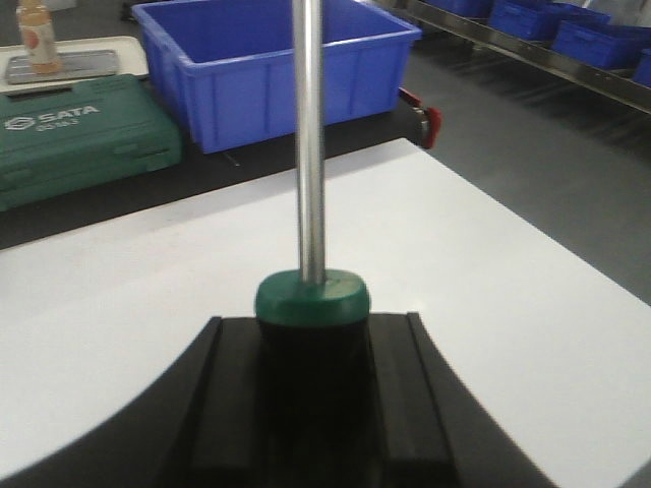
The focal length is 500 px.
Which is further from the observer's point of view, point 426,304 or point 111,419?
point 426,304

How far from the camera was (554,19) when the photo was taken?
2685 mm

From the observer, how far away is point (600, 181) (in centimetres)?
219.2

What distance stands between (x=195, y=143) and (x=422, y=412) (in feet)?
2.901

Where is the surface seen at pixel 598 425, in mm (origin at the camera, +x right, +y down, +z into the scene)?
(319, 229, 568)

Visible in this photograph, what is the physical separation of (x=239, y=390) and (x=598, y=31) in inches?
115.49

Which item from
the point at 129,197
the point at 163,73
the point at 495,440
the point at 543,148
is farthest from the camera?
the point at 543,148

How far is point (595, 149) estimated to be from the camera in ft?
7.920

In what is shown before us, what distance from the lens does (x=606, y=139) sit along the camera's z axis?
98.19 inches

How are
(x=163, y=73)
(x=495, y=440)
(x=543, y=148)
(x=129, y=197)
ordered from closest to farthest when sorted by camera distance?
(x=495, y=440) → (x=129, y=197) → (x=163, y=73) → (x=543, y=148)

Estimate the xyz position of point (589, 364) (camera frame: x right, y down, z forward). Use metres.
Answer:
(0.343, 0.178, 0.632)

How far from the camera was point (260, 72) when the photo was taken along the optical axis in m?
0.850

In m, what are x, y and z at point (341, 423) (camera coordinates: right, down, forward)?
(0.005, 0.038, 0.095)

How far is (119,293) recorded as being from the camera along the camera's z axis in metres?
0.687

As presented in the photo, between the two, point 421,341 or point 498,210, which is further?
point 498,210

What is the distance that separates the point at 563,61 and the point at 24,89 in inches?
98.30

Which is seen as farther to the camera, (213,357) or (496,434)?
(213,357)

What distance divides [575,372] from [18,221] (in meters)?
0.795

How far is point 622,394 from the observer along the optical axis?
59.9 centimetres

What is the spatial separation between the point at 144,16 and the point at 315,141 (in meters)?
0.958

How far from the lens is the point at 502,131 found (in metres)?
2.515

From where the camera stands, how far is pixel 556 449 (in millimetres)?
543

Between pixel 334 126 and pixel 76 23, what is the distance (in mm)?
851
